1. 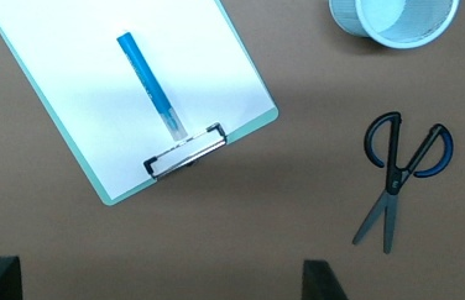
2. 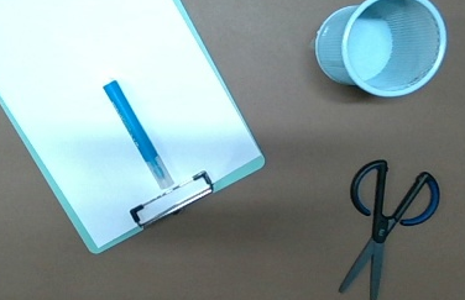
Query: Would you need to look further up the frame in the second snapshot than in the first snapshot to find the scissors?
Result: No
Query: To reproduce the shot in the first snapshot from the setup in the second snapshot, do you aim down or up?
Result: Down
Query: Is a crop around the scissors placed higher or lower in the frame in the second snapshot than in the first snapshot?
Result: Lower
